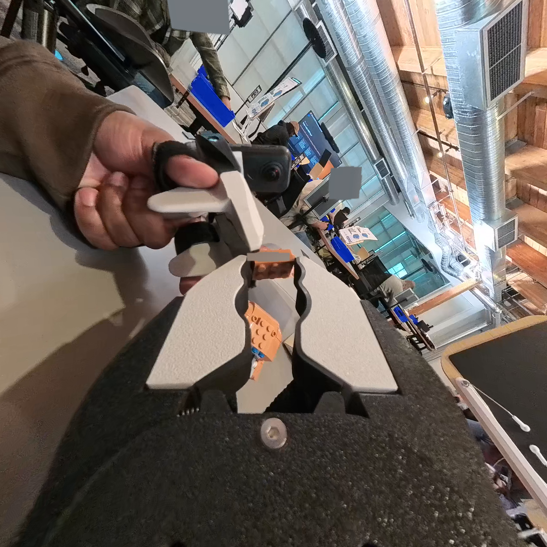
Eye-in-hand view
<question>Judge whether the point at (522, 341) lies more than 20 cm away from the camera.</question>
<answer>yes</answer>
